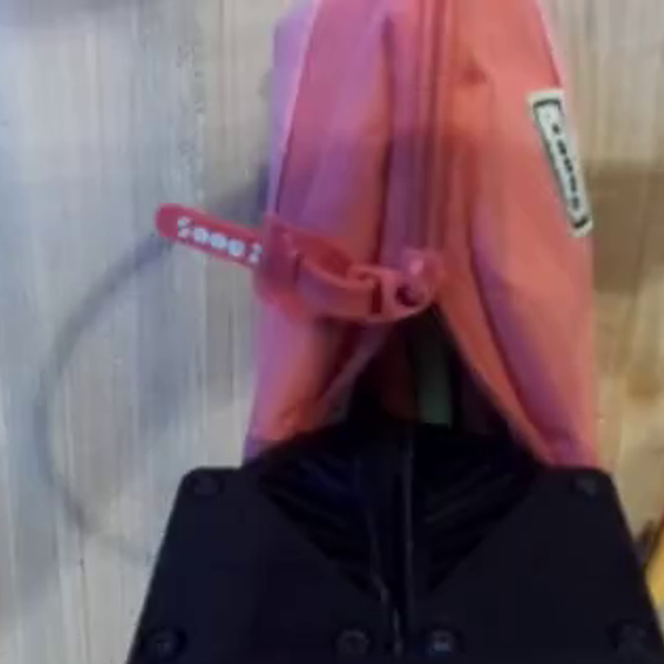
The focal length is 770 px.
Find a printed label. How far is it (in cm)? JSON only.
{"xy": [546, 102], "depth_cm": 19.0}
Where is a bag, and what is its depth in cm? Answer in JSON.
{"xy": [430, 214], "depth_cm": 17.6}
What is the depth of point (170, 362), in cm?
25.7
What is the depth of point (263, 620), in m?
0.122
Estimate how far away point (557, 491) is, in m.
0.154
